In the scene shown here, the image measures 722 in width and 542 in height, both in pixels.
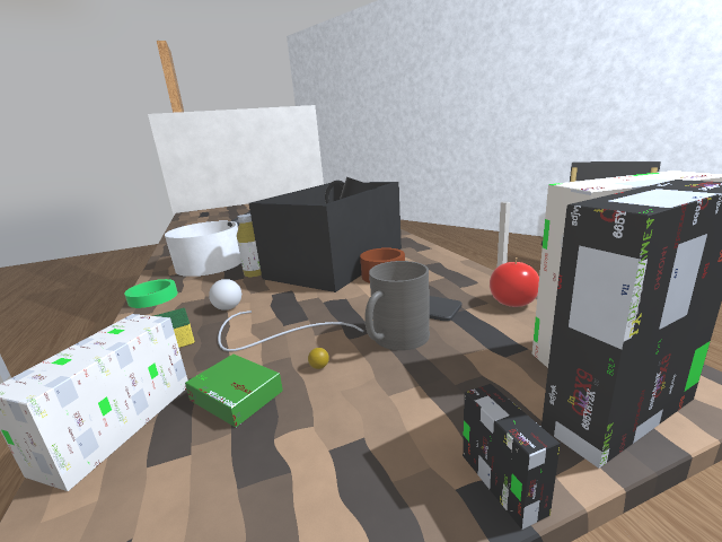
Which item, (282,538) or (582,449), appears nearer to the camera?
(282,538)

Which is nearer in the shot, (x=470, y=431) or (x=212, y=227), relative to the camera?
(x=470, y=431)

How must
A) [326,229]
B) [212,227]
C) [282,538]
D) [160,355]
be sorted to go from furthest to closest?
[212,227] > [326,229] > [160,355] > [282,538]

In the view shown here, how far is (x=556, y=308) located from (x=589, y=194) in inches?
4.76

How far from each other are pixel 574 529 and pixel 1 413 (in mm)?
490

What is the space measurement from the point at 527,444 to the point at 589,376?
0.093 meters

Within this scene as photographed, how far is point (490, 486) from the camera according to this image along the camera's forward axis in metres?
0.308

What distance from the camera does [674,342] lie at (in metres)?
0.323

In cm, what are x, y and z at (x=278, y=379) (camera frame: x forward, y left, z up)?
(44.4, 9.9, -13.0)

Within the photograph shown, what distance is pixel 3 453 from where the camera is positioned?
4.944ft

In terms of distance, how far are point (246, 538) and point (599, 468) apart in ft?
0.982

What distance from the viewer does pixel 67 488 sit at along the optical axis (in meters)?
0.339

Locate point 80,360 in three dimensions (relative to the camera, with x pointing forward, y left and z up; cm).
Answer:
(36.5, 27.5, -8.8)

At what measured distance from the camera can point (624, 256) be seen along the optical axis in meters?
0.264

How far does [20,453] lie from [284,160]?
66.75 inches

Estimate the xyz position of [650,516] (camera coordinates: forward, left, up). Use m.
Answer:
(1.079, -0.840, -0.712)

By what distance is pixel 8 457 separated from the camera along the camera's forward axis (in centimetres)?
148.2

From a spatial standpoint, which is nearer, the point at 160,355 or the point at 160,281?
the point at 160,355

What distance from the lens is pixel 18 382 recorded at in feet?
1.108

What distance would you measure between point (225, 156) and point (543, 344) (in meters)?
1.702

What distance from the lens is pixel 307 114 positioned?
6.060 feet

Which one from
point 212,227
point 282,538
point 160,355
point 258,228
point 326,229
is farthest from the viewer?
point 212,227

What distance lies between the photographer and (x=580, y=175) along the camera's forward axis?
219.9cm
